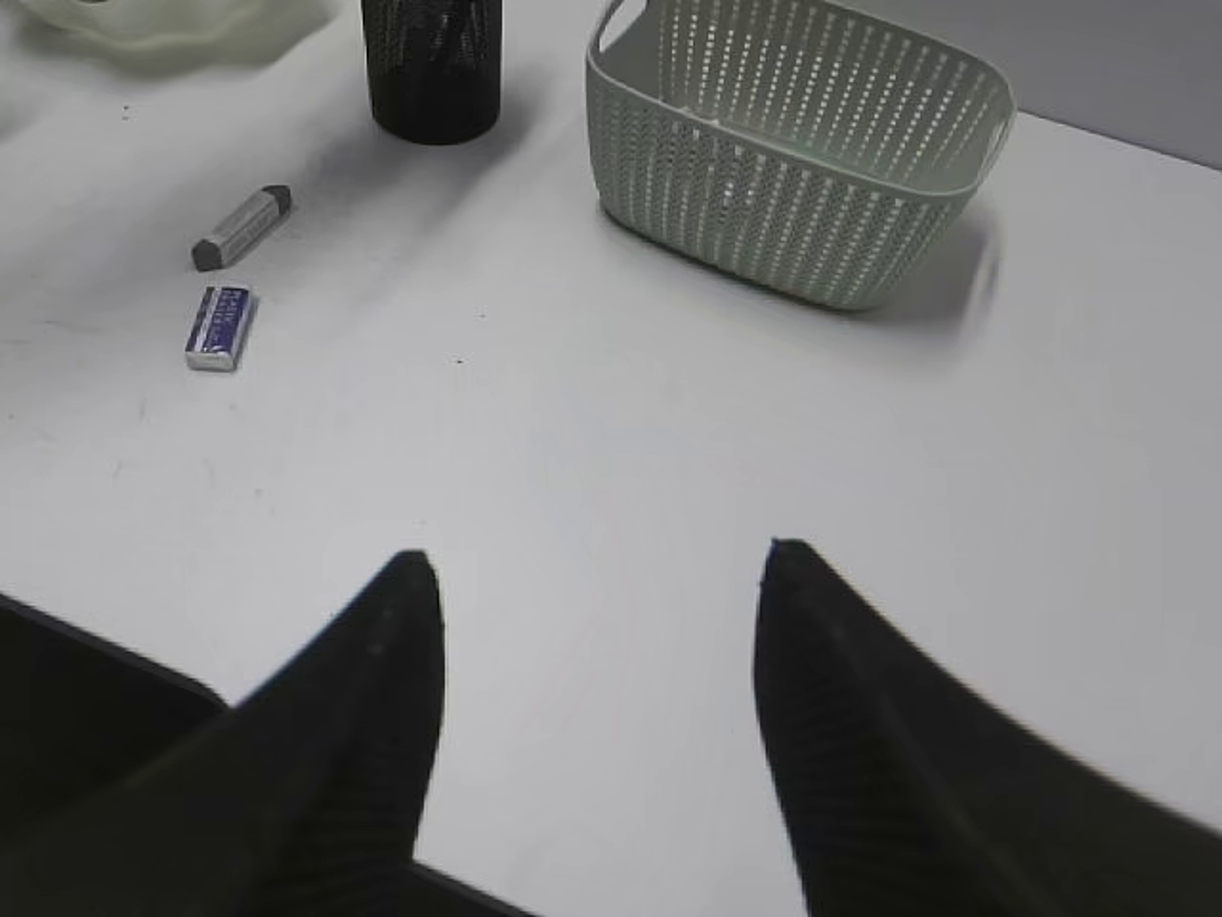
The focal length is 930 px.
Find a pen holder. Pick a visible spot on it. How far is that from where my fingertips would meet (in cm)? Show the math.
Where the fingertips would meet: at (605, 620), depth ~ 12.1 cm
Pen holder: at (434, 79), depth ~ 52.6 cm
Ahead = object depth - fingertip depth = 52.6 - 12.1 = 40.5 cm
Right of the fingertips ~ -10.0 cm
Down from the fingertips ~ -21.8 cm
Total distance = sqrt(ahead**2 + right**2 + down**2) = sqrt(40.5**2 + (-10.0)**2 + (-21.8)**2) = 47.1 cm
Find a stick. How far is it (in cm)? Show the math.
Position in the image: (241, 228)
Opposite edges: (197, 270), (290, 187)
Span in the image = sqrt((290 - 197)**2 + (270 - 187)**2) = 125 px
True span ~ 6.6 cm
Distance = focal length * true span / span in the image = 930 * 6.6 / 125 = 49.1 cm
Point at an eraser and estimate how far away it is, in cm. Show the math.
Position in the image: (222, 325)
Opposite edges: (195, 321), (246, 336)
Span in the image = sqrt((246 - 195)**2 + (336 - 321)**2) = 53 px
True span ~ 2.3 cm
Distance = focal length * true span / span in the image = 930 * 2.3 / 53 = 40.4 cm
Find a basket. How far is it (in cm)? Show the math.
Position in the image: (793, 155)
Opposite edges: (587, 68), (965, 206)
Span in the image = sqrt((965 - 587)**2 + (206 - 68)**2) = 402 px
True span ~ 19.0 cm
Distance = focal length * true span / span in the image = 930 * 19.0 / 402 = 44.0 cm
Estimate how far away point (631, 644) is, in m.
0.366
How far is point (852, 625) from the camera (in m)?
0.096
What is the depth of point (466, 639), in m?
0.361
